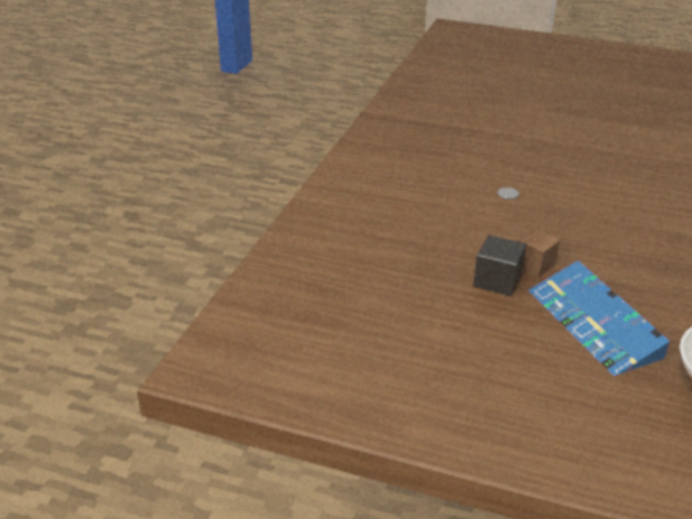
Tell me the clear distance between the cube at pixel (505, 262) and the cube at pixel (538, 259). 0.9 cm.
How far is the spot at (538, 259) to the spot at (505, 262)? 4.8 cm.
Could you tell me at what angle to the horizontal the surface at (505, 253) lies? 2°.
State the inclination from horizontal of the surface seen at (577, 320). 21°.
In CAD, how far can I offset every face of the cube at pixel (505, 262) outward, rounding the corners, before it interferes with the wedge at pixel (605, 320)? 1.1 cm.
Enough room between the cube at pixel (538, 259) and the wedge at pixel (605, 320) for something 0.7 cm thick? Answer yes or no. Yes.
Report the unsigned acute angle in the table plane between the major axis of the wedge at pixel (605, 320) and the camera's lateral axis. 67°.
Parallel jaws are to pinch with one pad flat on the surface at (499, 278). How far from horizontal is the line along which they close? 0°.
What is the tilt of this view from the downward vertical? 55°.
